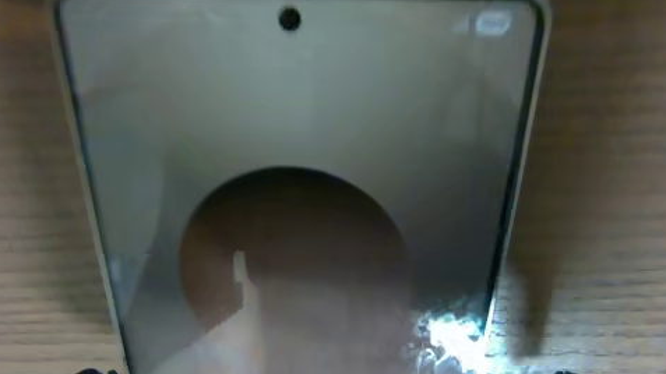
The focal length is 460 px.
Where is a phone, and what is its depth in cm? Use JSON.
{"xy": [302, 117], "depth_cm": 7.5}
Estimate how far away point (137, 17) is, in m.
0.07
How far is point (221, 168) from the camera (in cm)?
7.9
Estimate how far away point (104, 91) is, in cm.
7.4
